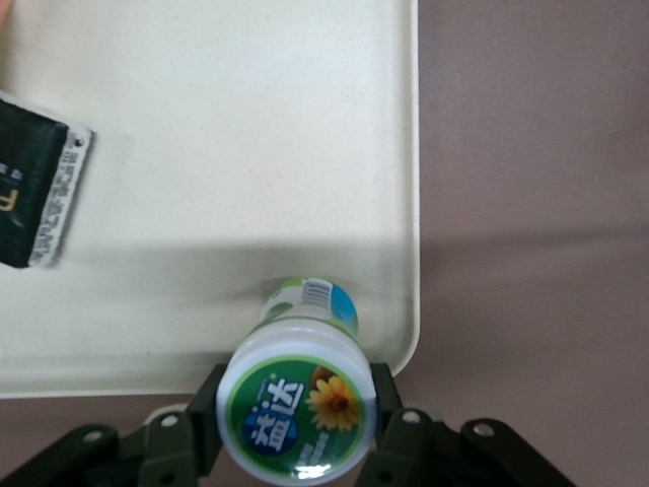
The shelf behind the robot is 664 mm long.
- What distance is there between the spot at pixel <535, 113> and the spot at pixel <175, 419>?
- approximately 20.8cm
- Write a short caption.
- A black gripper holds a white and green bottle at the edge of a pale tray.
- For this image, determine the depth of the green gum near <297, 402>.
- approximately 12.8cm
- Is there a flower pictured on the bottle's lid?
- yes, there is
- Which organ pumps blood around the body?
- the heart
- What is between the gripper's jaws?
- a white bottle with a green label
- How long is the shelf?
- The shelf is 664 mm long.
